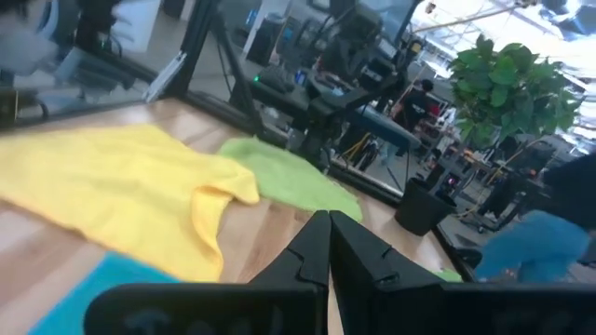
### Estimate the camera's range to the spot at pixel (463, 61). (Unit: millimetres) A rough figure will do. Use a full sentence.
Looking through the camera, the spot at pixel (463, 61) is about 552mm away.

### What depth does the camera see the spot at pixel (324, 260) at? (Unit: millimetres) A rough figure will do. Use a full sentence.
The z-distance from the camera to the spot at pixel (324, 260) is 67mm.

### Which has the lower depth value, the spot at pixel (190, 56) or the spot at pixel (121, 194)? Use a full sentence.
Between the spot at pixel (190, 56) and the spot at pixel (121, 194), the one more in the foreground is the spot at pixel (121, 194).

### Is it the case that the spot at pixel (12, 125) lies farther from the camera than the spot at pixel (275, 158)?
No

